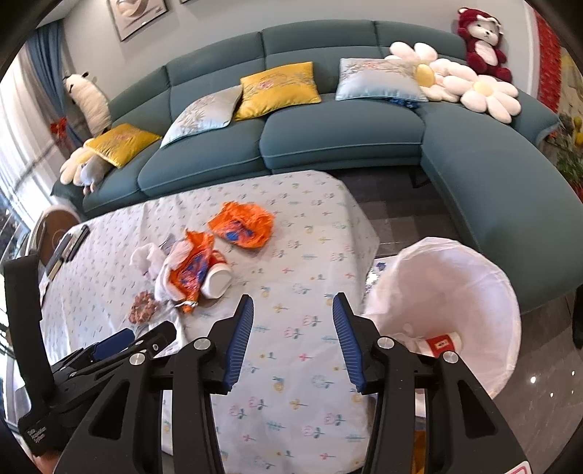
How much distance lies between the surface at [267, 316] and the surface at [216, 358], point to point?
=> Looks like 24.0 cm.
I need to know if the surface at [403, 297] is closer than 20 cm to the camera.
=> no
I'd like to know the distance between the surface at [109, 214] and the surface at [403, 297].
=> Roughly 95.4 cm in a straight line.
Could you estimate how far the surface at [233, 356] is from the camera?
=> 8.2 cm from the camera.
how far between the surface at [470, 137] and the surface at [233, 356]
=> Somewhere around 97.3 cm.
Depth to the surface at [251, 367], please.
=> The depth is 26.5 cm.
